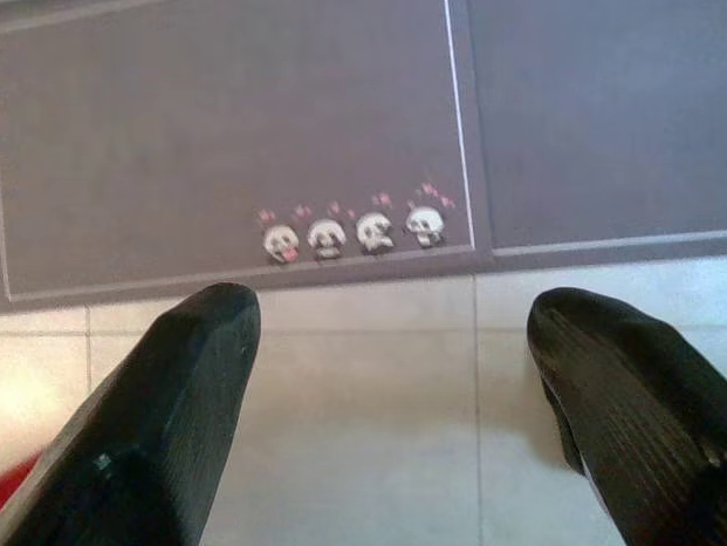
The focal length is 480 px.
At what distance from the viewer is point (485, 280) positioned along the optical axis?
62.3cm

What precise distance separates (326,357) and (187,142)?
38.0cm

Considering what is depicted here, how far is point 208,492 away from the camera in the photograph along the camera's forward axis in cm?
7.5

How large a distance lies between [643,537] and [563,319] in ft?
0.11

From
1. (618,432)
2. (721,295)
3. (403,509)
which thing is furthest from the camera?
(403,509)

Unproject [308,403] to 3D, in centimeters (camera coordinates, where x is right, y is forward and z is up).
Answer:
(-7.8, 67.7, -18.5)

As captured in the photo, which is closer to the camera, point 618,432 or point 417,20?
point 618,432

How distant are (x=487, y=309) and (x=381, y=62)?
0.36 metres

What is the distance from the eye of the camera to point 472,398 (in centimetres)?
63.0

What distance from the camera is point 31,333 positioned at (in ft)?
2.59

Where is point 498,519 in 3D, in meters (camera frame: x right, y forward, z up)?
(0.179, 0.625, -0.327)

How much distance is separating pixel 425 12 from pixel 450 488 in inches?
25.19

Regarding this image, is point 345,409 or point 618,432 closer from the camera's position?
point 618,432

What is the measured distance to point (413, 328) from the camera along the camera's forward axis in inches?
25.35

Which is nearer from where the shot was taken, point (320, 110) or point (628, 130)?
point (628, 130)

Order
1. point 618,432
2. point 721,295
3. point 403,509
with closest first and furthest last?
point 618,432 < point 721,295 < point 403,509

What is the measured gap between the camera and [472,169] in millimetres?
621

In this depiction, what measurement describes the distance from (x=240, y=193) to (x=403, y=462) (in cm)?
44.2

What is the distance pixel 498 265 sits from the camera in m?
0.62

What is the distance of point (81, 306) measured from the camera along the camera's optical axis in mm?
766

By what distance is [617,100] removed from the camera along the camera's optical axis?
58.7 cm

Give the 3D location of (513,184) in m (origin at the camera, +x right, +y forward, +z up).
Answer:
(0.194, 0.611, 0.114)

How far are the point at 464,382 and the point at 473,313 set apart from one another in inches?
3.67
